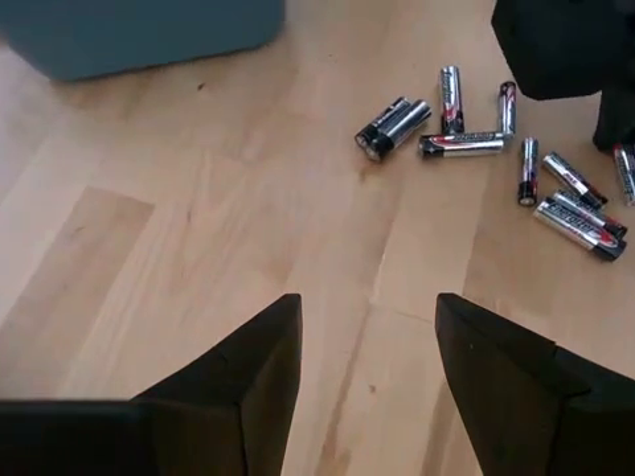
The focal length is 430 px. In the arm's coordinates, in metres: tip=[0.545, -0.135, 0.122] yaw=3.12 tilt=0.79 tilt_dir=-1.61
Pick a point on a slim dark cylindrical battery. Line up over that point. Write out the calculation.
Slim dark cylindrical battery: at (528, 184)
Going straight down, the gripper lands at: (347, 379)
Error right in the image ≈ 0.108 m
Error up in the image ≈ 0.108 m
Image right, in the arm's axes = (cos(yaw), sin(yaw)) = (cos(3.12), sin(3.12)) = (-1.000, 0.022)
Image up, in the arm's axes = (-sin(yaw), cos(yaw)) = (-0.022, -1.000)
Move = error right × image right + error up × image up = 0.108 × (-1.000, 0.022) + 0.108 × (-0.022, -1.000) = (-0.110, -0.106) m
New position = tip + move = (0.545, -0.135) + (-0.110, -0.106) = (0.435, -0.241) m
Distance to move = √((-0.110)² + (-0.106)²) = 0.153 m
Lined up already (within 0.02 m)? 0.153 ≥ 0.02, so no
